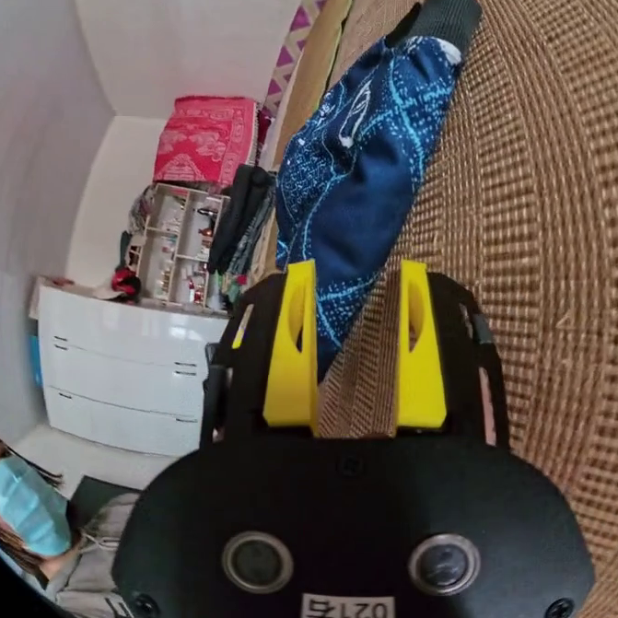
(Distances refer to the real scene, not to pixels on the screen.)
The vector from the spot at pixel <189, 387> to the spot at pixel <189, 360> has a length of 31cm.
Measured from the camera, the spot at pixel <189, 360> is 276cm away.
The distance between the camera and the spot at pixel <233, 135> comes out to 267cm.
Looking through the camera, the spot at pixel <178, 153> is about 266cm away.
